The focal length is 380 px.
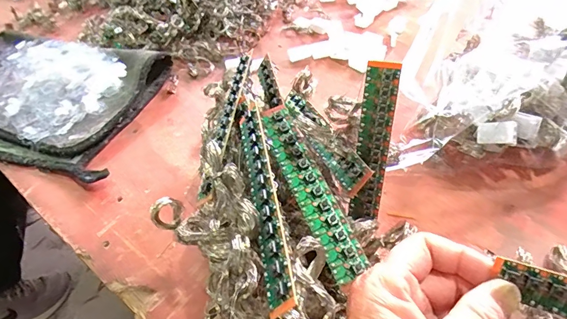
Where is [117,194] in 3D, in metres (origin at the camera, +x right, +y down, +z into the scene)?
(-0.155, 0.033, 0.353)

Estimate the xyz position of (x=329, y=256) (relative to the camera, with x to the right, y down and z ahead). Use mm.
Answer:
(26, 55, 215)

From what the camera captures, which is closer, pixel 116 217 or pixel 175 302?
pixel 175 302

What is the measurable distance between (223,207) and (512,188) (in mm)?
254

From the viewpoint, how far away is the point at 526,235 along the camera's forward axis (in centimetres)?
29.3

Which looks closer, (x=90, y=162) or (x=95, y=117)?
(x=90, y=162)

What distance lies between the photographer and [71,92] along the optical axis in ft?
1.47

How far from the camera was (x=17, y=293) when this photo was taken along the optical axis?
79.3 centimetres

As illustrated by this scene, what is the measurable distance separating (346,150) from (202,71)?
0.959 ft

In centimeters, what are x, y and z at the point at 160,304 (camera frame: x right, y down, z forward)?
(-9.0, 10.6, 27.9)

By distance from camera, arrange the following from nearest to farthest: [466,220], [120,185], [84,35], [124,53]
[466,220] → [120,185] → [124,53] → [84,35]

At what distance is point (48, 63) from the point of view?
485 mm

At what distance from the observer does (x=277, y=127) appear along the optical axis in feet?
0.84

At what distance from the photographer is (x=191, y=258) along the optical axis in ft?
0.99

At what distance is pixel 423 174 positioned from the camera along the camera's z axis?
343mm

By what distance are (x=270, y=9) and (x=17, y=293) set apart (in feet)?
2.53

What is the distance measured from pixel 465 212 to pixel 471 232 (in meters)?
0.02

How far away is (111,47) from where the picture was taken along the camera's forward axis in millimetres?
527

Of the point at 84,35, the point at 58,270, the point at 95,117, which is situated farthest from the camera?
the point at 58,270

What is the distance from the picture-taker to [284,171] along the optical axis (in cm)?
24.1

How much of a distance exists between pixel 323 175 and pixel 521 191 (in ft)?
0.64

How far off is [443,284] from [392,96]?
11.4 cm

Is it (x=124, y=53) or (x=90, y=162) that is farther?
(x=124, y=53)
